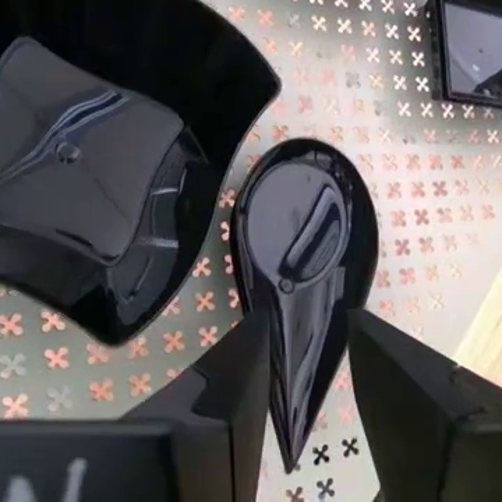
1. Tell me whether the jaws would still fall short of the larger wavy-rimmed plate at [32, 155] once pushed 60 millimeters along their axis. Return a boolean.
false
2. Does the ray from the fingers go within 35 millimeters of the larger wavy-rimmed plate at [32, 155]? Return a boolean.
false
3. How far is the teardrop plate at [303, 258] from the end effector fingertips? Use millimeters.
35 millimeters
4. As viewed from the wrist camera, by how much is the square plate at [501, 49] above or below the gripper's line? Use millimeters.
up: 73 millimeters
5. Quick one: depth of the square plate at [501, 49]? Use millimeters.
187 millimeters
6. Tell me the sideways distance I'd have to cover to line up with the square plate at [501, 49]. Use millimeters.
right: 86 millimeters
